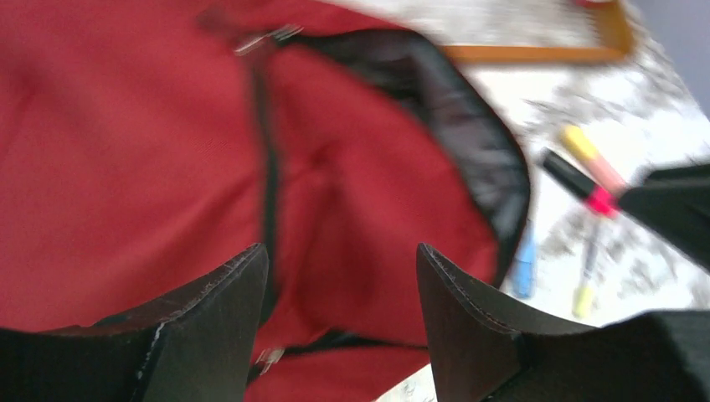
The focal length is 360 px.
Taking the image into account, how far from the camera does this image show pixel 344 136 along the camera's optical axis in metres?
0.278

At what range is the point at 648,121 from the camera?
50.1cm

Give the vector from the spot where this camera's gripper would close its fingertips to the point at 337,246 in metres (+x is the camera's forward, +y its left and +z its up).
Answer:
(0.108, 0.007, -0.010)

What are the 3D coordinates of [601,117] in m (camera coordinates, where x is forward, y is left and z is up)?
(0.476, -0.323, 0.116)

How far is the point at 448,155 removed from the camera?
32.5cm

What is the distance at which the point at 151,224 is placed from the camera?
0.691 feet

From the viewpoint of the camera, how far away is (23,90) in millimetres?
231

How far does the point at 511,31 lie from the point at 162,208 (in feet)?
1.517

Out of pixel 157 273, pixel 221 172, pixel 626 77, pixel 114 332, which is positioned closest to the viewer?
pixel 114 332

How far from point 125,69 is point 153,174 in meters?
0.074

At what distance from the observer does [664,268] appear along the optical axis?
0.441 meters

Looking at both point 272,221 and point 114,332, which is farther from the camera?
point 272,221

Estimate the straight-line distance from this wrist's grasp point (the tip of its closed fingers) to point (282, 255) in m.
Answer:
0.105

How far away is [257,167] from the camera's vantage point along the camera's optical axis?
23.6 cm

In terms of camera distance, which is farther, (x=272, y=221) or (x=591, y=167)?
(x=591, y=167)

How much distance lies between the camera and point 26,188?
0.209 metres

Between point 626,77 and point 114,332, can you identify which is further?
point 626,77

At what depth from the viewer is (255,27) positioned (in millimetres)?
293

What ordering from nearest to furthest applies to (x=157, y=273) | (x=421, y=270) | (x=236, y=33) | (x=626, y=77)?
(x=421, y=270) < (x=157, y=273) < (x=236, y=33) < (x=626, y=77)

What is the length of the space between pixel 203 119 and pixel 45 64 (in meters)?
0.104

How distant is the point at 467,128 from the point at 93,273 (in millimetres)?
286

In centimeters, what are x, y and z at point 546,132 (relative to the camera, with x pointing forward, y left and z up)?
(44.2, -23.0, 8.9)

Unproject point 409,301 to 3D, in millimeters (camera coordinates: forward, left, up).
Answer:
(255, -36, -67)

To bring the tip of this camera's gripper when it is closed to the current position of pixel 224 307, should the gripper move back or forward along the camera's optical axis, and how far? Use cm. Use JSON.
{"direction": "back", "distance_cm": 5.2}

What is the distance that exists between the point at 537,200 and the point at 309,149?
0.933 feet

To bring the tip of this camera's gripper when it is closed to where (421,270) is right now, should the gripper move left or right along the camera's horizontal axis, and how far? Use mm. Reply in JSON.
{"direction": "right", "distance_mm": 30}

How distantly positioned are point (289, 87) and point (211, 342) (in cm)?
23.7
